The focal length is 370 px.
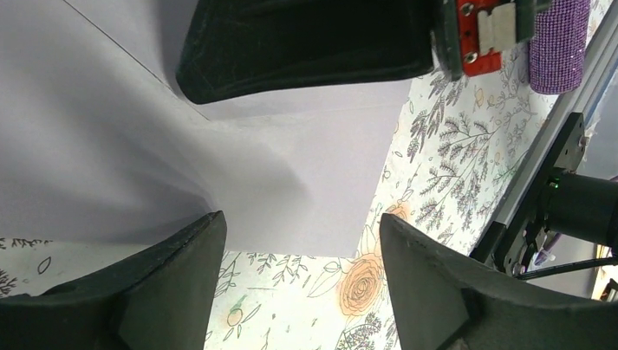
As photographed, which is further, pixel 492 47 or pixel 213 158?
pixel 213 158

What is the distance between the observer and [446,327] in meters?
0.079

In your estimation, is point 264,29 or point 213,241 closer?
point 264,29

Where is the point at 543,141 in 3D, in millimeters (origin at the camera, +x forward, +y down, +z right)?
(373, -33, 234)

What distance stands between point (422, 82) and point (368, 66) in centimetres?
14.1

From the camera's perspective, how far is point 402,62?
0.300 ft

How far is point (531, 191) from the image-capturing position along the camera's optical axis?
365 mm

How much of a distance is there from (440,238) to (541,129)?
18.6 cm

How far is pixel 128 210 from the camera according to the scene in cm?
12.9

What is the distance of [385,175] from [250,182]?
0.302 ft

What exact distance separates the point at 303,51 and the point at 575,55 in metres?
0.281

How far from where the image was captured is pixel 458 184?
282 millimetres

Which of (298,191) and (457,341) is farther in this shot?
(298,191)

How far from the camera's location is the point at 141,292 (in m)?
0.076

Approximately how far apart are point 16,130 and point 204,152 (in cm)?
5.8

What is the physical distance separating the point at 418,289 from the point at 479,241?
269mm

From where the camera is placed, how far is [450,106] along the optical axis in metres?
0.250

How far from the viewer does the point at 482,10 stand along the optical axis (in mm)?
72

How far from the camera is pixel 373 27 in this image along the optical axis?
9.3 centimetres

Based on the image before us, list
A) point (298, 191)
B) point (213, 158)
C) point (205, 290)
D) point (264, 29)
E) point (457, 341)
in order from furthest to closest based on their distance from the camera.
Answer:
point (298, 191)
point (213, 158)
point (205, 290)
point (264, 29)
point (457, 341)

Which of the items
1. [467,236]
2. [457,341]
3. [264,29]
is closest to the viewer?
[457,341]

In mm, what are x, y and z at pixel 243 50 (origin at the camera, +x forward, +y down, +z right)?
(109, -37, -19)

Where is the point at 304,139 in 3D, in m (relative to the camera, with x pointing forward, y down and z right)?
(0.173, -0.017, -0.002)
